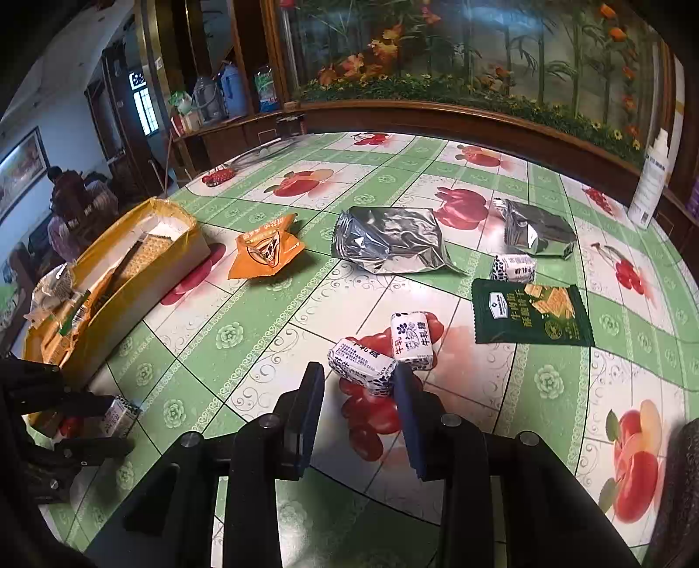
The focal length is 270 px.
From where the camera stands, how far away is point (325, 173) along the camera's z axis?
13.19 inches

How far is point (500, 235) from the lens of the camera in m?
0.215

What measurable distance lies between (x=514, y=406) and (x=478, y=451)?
8.0 centimetres

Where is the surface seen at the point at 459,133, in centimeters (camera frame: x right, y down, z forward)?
(41.0, -66.8, 86.5)

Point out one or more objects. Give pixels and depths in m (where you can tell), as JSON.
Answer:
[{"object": "orange packet", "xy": [264, 249], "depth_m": 0.206}, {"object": "green cracker packet", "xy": [530, 313], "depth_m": 0.148}, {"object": "white nougat candy", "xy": [360, 362], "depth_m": 0.127}, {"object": "white bottle", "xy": [651, 184]}]

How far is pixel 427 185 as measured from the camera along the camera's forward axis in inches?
11.25

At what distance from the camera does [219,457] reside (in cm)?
6.5

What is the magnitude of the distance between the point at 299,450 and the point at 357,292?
0.126 meters

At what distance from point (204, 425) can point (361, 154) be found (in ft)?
1.318

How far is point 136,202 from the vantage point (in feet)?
8.950

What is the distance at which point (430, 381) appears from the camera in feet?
0.450

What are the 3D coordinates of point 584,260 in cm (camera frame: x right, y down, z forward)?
(21.8, -3.9, 18.6)

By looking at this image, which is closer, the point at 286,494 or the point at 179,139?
the point at 286,494

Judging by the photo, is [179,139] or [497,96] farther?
[179,139]

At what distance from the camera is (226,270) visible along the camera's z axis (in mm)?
218

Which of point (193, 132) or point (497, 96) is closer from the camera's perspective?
point (497, 96)

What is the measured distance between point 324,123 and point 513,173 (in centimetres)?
109.2

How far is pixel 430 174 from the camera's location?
0.307 m
